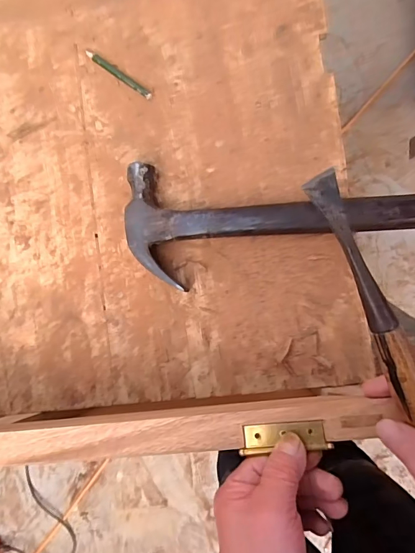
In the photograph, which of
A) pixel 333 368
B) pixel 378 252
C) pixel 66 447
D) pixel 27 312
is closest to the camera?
pixel 66 447

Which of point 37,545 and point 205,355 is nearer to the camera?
point 205,355

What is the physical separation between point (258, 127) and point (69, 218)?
22.7 cm

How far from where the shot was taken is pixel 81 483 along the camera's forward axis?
1177 mm

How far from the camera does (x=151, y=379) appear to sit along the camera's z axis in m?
0.423

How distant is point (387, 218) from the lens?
36.9 cm

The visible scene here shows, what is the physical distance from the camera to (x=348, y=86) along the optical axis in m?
1.178

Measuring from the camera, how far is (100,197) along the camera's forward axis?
0.436 m

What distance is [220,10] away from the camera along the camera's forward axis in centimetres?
42.2

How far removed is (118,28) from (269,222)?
0.279 metres

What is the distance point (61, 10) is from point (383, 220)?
417 millimetres

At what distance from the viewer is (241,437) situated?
0.311 metres

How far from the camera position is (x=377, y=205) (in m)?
0.371

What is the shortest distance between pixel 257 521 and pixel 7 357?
0.324 meters

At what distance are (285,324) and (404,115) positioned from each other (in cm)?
96.5

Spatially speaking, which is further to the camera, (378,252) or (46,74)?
(378,252)

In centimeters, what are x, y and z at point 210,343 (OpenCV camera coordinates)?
(0.3, 7.1, 41.6)

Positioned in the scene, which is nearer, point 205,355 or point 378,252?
point 205,355

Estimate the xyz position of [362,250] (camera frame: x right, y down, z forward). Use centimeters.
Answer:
(44.2, -7.5, 113.0)

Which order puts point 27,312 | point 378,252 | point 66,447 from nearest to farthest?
point 66,447 < point 27,312 < point 378,252

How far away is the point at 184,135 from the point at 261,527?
361mm

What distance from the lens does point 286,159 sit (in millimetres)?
410

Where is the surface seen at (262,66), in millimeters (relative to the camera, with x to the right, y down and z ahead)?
(58, -220, 415)
